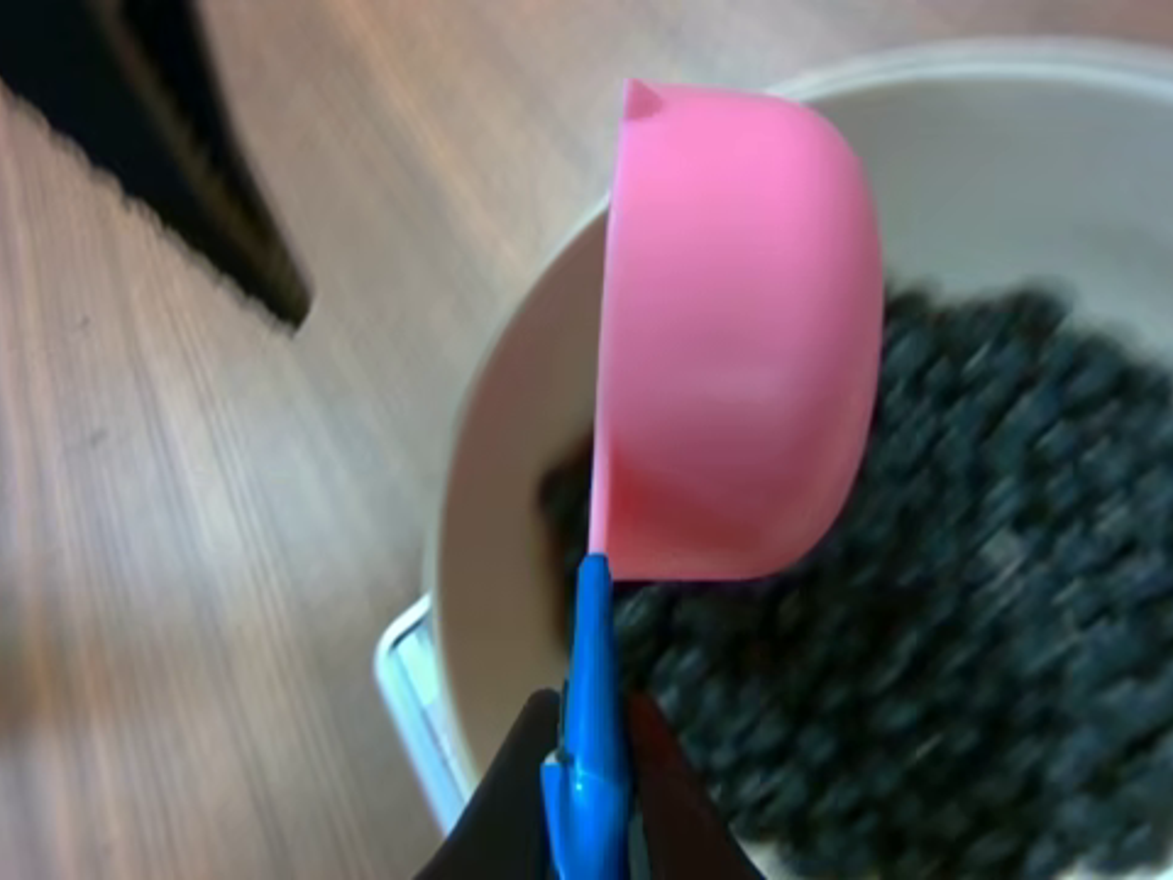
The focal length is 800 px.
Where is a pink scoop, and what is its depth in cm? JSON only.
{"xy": [741, 265], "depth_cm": 10.1}
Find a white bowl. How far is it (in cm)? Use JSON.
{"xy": [1127, 169], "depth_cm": 13.7}
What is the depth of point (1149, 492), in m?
0.151
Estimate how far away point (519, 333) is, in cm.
15.7
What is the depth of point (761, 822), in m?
0.160
